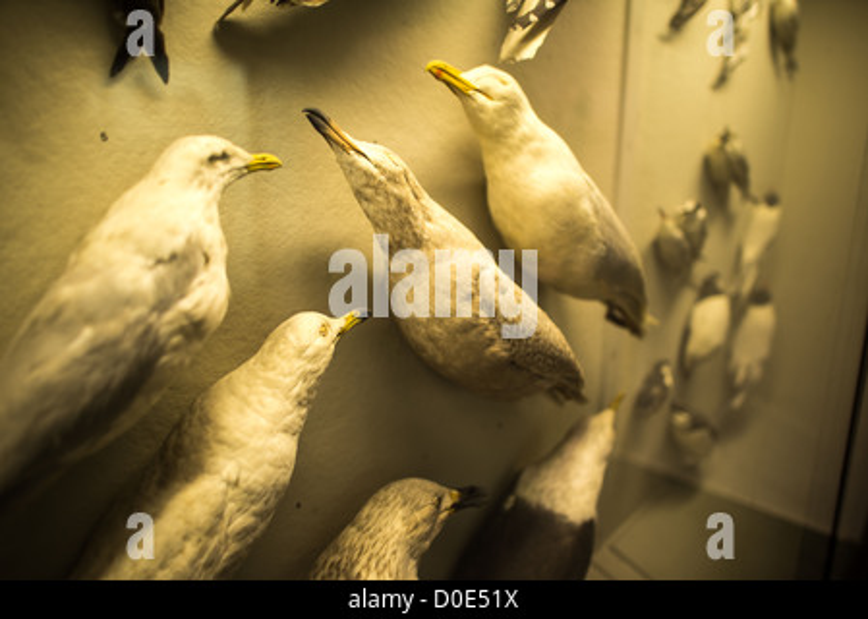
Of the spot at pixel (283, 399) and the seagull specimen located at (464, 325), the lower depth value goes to the spot at pixel (283, 399).
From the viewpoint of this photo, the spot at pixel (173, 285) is 54.4 centimetres away.
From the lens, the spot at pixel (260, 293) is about 70.3 centimetres away.
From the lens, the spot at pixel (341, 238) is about 75.9 centimetres away.
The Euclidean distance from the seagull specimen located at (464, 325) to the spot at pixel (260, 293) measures 25.9 centimetres.
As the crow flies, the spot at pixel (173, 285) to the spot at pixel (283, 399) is 17.3 centimetres.
